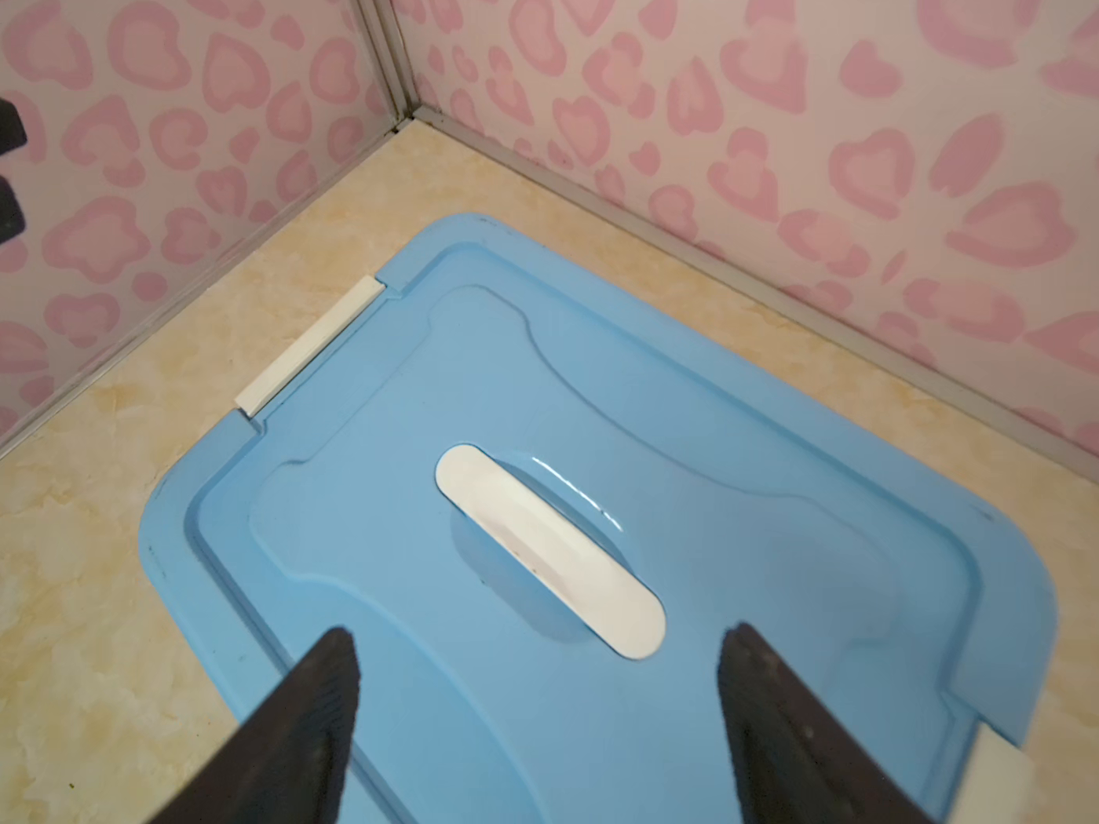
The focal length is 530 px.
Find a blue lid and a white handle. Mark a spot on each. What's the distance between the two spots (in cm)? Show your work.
Blue lid: at (776, 523), depth ~ 21.5 cm
White handle: at (593, 585), depth ~ 20.8 cm
Difference across the image ~ 7.8 cm
Depth difference = 21.5 - 20.8 = 0.7 cm
Straight-line distance = sqrt(difference across the image**2 + depth difference**2) = sqrt(7.8**2 + 0.7**2) = 7.8 cm
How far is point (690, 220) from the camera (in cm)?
52.2
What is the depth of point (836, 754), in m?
0.065
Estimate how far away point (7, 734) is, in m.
0.373
